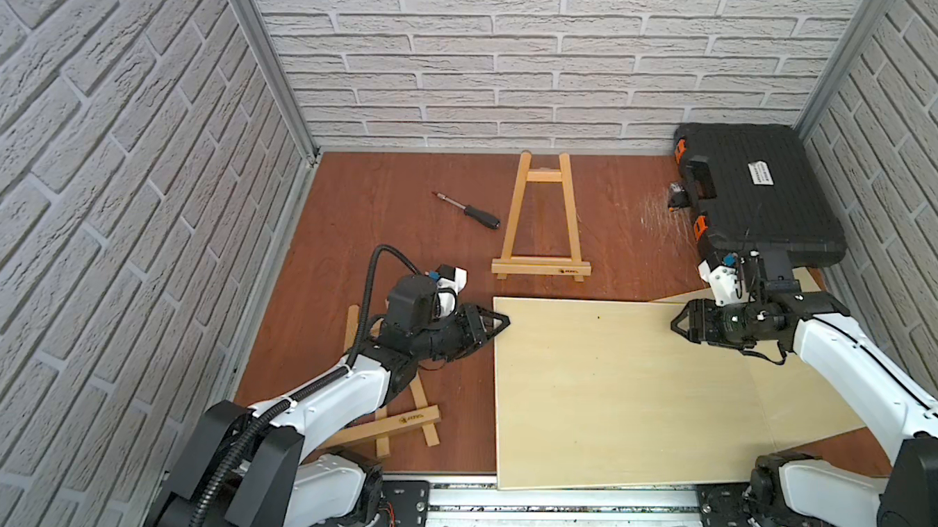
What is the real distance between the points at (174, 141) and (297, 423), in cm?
54.8
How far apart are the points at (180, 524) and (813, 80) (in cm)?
128.0
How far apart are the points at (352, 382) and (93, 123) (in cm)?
46.6
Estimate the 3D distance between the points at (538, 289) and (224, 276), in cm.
58.7
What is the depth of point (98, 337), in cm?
65.1
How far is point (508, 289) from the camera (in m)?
0.996
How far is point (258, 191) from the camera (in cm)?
104.9
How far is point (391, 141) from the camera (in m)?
1.255
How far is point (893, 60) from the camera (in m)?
0.924
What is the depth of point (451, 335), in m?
0.758
